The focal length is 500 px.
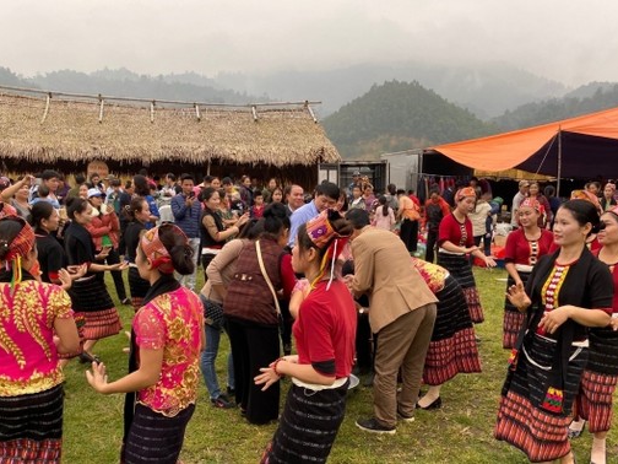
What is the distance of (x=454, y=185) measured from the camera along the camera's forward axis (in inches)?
669

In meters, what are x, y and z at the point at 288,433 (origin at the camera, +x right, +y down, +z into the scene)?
(-0.10, 1.00, 2.47)

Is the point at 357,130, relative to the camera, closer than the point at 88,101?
No

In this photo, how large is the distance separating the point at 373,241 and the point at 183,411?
1.95 meters

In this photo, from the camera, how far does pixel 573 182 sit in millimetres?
16660

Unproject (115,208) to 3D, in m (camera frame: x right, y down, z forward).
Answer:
(-3.71, -0.46, 9.39)

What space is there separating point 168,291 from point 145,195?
564 cm

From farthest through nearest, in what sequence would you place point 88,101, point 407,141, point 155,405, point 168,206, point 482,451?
point 407,141, point 88,101, point 168,206, point 482,451, point 155,405

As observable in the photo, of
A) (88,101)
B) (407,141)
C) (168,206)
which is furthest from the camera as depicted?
(407,141)

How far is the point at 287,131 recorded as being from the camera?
1845cm

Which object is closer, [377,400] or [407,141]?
[377,400]

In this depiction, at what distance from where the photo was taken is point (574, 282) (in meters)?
2.93

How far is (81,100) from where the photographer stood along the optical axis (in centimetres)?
1754

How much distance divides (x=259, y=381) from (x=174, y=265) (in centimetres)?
74

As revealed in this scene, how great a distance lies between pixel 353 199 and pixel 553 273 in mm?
8382

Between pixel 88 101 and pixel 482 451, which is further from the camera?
pixel 88 101

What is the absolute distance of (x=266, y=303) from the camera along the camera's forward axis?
3918mm

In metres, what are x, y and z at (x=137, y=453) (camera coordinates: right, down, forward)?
(-0.82, 1.06, 2.34)

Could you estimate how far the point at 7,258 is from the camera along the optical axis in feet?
7.75

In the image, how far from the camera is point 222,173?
17.4 metres

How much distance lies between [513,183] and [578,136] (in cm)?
697

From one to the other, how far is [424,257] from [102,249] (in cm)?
767

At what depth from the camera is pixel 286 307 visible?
4.40m
